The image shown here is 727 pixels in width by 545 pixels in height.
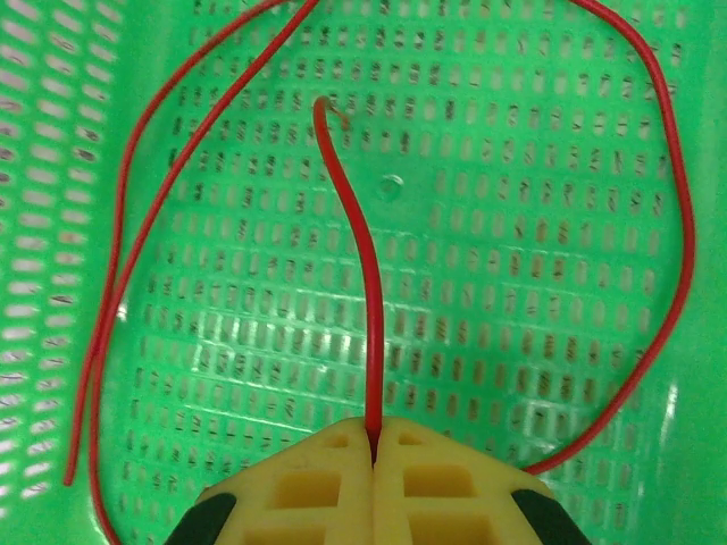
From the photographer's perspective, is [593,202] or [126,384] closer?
[593,202]

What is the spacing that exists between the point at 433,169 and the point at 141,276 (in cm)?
11.2

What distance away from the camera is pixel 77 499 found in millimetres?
158

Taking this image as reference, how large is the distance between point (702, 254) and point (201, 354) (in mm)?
163

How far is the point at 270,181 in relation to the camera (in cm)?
15.6

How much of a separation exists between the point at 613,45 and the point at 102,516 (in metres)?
0.23

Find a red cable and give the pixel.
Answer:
(373,273)

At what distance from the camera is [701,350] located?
0.12 meters

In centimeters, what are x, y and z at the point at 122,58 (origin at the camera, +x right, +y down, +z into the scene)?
(-8.8, -7.7, 15.8)

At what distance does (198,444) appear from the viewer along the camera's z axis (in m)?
0.16

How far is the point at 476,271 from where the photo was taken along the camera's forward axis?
0.465 ft

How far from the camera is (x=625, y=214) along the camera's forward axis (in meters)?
0.13

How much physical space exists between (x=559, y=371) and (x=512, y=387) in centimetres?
1.5

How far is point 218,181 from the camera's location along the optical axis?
160 millimetres

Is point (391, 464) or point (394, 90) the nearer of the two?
point (391, 464)

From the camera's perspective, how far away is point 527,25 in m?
0.14

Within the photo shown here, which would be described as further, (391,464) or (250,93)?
(250,93)

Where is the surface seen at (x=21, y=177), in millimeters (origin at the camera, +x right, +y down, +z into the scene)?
(-106, -29, 134)
